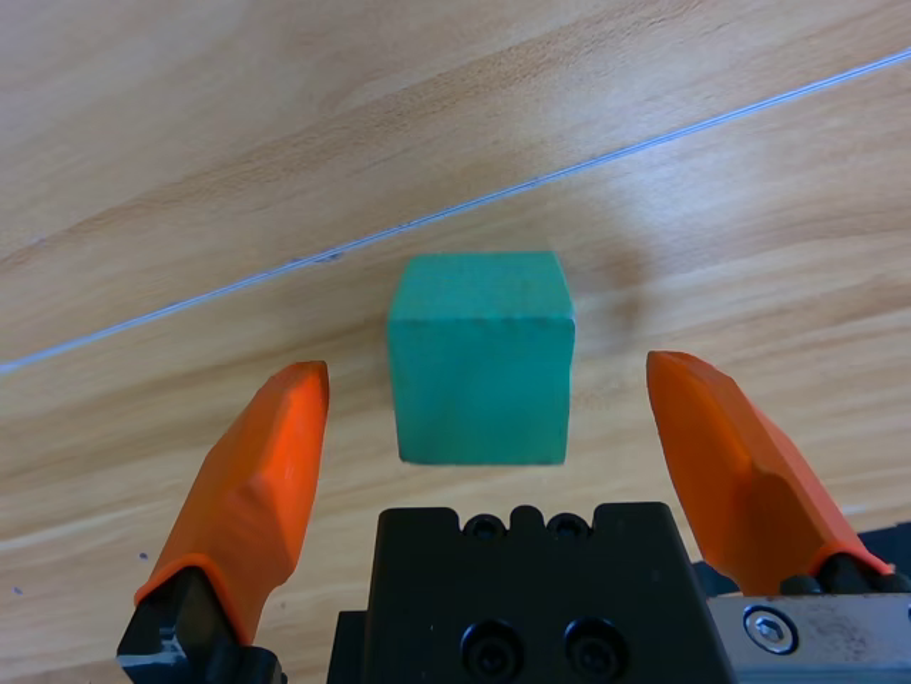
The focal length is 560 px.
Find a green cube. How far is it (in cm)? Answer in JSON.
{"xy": [481, 324], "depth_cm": 11.7}
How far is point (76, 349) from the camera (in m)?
0.17
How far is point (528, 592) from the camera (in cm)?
6.7
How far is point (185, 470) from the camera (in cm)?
19.7
